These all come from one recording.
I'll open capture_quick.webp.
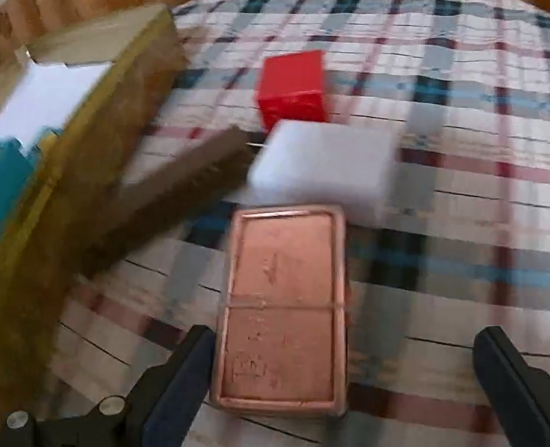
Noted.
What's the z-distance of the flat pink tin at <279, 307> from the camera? 4.4 inches
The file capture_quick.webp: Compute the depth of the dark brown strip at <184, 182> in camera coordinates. 5.9 inches
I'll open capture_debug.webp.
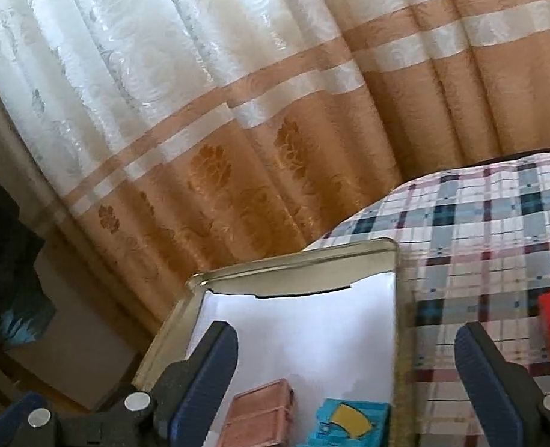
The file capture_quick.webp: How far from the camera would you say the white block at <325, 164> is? 5.4 inches
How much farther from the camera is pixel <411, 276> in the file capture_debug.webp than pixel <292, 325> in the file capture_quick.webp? 6.9 inches
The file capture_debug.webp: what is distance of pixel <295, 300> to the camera 12.3 inches
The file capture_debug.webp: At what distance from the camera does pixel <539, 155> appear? 11.4 inches
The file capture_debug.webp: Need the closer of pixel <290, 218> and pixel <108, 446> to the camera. Pixel <108, 446>
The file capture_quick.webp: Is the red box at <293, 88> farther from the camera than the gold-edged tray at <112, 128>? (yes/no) No
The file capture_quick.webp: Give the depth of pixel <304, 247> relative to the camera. 4.8 inches
